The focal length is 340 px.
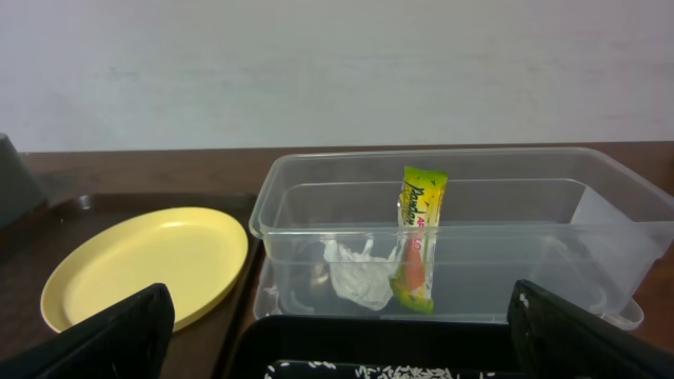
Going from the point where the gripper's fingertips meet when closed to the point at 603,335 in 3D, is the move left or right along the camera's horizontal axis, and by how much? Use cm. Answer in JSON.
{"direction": "right", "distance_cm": 5.1}

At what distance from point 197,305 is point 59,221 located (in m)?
0.276

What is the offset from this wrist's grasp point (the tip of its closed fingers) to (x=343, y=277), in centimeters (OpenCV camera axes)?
(0.8, 3.5, 17.1)

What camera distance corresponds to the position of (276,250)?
9.89 inches

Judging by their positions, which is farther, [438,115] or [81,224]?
[438,115]

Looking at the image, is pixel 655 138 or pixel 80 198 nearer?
pixel 80 198

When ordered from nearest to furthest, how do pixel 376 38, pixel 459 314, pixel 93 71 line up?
pixel 459 314 < pixel 376 38 < pixel 93 71

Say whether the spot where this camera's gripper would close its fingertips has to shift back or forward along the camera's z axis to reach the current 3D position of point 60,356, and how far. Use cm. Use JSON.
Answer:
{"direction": "back", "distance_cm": 3.3}

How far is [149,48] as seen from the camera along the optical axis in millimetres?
556

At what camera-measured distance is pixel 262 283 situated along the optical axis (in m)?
0.325

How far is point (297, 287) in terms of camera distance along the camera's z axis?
0.901 ft

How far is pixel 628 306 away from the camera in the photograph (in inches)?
11.02

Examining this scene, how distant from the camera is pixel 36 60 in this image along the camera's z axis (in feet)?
1.889

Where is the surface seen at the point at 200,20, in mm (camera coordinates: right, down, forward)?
(-208, -262, 530)

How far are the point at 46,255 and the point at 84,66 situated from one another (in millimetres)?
356

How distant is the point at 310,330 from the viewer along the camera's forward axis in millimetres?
252

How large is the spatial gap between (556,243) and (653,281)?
0.577 ft

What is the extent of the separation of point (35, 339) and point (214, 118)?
0.410 m

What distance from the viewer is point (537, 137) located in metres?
0.591

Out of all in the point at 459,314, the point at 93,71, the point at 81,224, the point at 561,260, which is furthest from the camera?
the point at 93,71

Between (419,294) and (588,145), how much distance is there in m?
0.507

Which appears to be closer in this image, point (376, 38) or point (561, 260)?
point (561, 260)

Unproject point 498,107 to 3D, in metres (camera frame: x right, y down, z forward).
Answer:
(0.276, -0.134, 0.570)

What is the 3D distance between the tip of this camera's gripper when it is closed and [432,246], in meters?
0.163

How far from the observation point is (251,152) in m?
0.617

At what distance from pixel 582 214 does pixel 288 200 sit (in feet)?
0.960

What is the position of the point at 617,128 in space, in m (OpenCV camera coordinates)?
(0.483, -0.101, 0.576)
